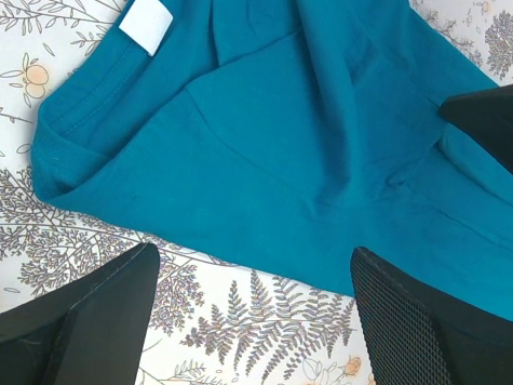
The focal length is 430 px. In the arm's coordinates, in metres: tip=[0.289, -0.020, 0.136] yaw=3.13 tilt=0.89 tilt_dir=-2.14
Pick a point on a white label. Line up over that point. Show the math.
White label: at (147, 21)
Spot straight below the gripper: (147, 210)
Offset right in the picture ≈ 0.003 m
Offset up in the picture ≈ 0.103 m
Picture right, in the arm's axes = (cos(yaw), sin(yaw)) = (cos(3.13), sin(3.13)) = (-1.000, 0.012)
Picture up, in the arm's axes = (-sin(yaw), cos(yaw)) = (-0.012, -1.000)
Move = offset right · picture right + offset up · picture up = 0.003 · (-1.000, 0.012) + 0.103 · (-0.012, -1.000) = (-0.004, -0.103) m
Goal = tip + move = (0.289, -0.020) + (-0.004, -0.103) = (0.285, -0.123) m
Distance to move = √((-0.004)² + (-0.103)²) = 0.103 m
Lined up before the move (within 0.02 m)? 0.103 ≥ 0.02, so no
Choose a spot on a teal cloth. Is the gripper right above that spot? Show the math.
Teal cloth: at (279, 141)
Spot straight below the gripper: (147, 210)
Offset right in the picture ≈ 0.091 m
Offset up in the picture ≈ 0.039 m
Picture right, in the arm's axes = (cos(yaw), sin(yaw)) = (cos(3.13), sin(3.13)) = (-1.000, 0.012)
Picture up, in the arm's axes = (-sin(yaw), cos(yaw)) = (-0.012, -1.000)
Move = offset right · picture right + offset up · picture up = 0.091 · (-1.000, 0.012) + 0.039 · (-0.012, -1.000) = (-0.091, -0.038) m
Goal = tip + move = (0.289, -0.020) + (-0.091, -0.038) = (0.198, -0.058) m
Distance to move = √((-0.091)² + (-0.038)²) = 0.099 m
Lined up (within 0.02 m)? 0.099 ≥ 0.02, so no
